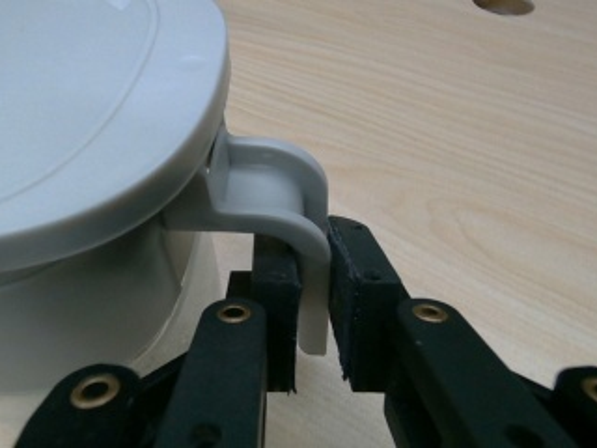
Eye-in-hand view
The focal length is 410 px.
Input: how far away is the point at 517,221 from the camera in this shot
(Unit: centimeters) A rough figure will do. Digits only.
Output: 20
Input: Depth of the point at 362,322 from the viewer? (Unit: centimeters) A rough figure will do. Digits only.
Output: 8
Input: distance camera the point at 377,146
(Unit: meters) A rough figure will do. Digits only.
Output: 0.23
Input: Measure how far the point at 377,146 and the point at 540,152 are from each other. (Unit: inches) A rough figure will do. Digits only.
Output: 3
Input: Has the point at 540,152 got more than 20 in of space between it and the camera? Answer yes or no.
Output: No
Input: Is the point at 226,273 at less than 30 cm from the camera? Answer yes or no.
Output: Yes
